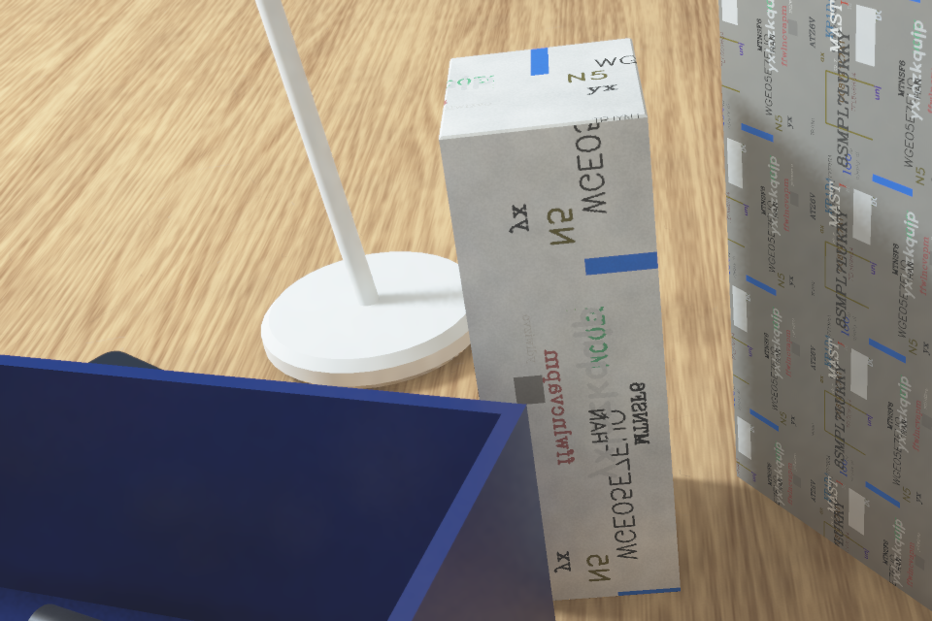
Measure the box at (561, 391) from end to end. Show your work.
Physical size: about 20.8 cm
Edges: (537, 48), (577, 598)
Size in pixels = sqrt((577 - 537)^2 + (598 - 48)^2) = 551 px
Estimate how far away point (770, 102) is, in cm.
45.3
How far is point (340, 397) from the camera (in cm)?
43.5
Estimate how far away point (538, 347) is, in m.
0.452
